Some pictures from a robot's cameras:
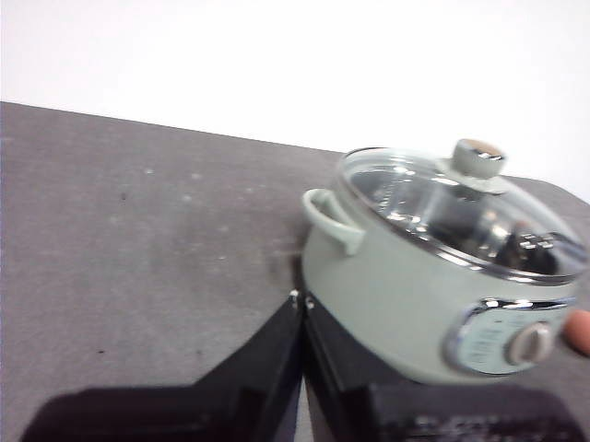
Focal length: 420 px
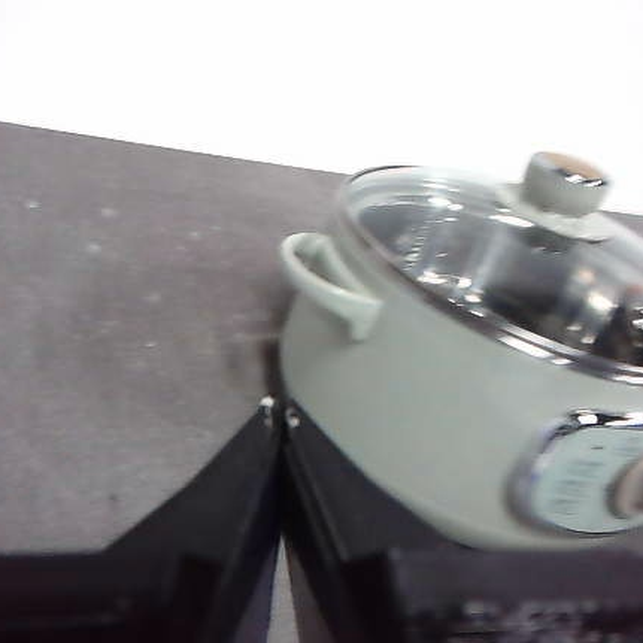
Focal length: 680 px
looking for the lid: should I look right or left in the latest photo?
Right
